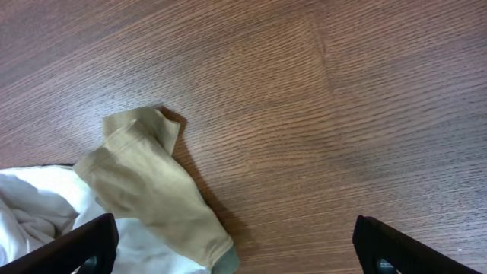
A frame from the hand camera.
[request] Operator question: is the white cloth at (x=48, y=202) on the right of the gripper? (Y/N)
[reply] N
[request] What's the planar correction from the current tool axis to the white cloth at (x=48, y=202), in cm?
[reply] left: 20 cm; down: 9 cm
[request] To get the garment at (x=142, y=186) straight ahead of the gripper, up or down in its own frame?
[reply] down
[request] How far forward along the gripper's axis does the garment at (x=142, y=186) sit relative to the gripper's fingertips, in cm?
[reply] about 10 cm
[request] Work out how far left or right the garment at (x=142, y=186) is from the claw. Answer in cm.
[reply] left: 8 cm
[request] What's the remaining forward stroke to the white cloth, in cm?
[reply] about 12 cm
